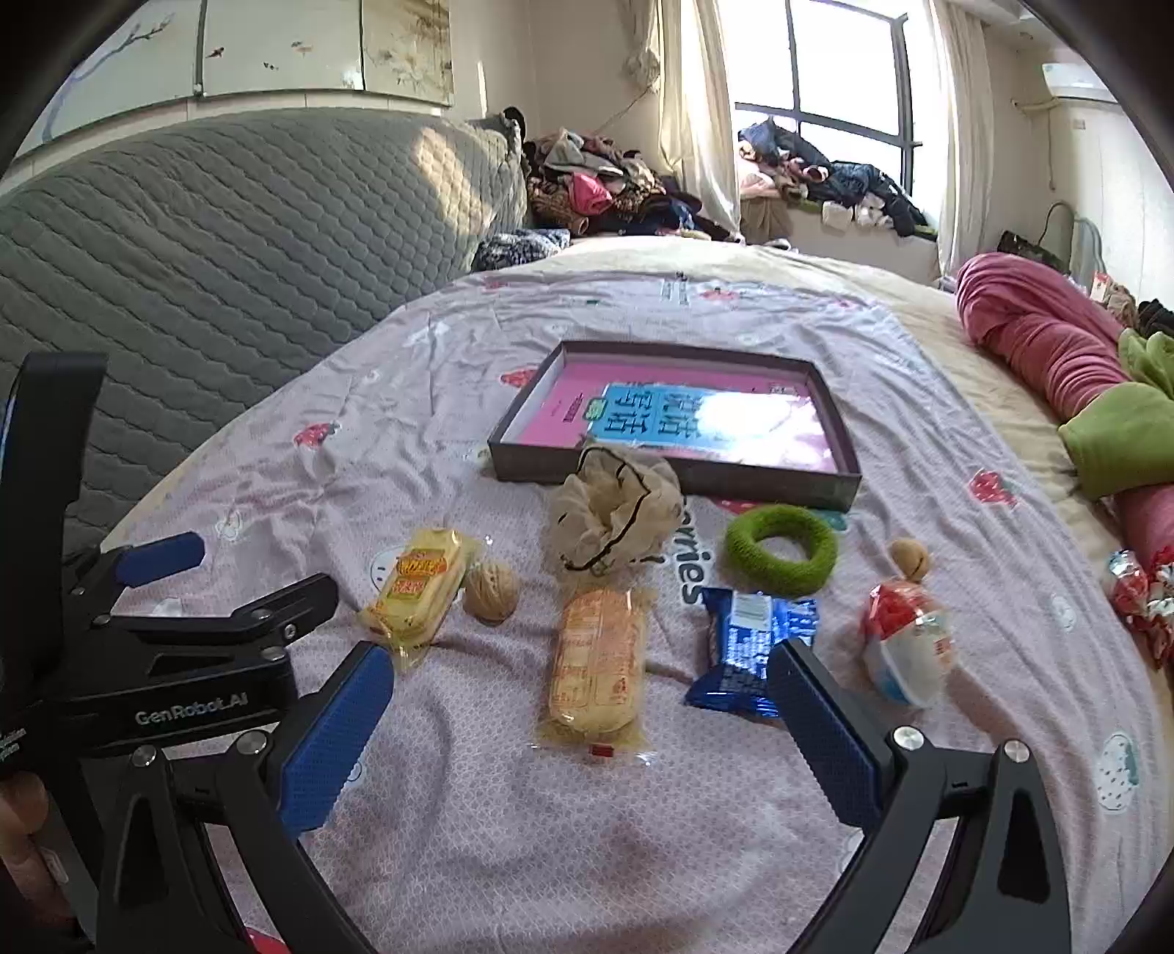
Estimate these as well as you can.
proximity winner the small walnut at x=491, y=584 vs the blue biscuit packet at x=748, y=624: The blue biscuit packet
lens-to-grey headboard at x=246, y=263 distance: 502mm
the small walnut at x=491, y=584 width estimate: 31mm
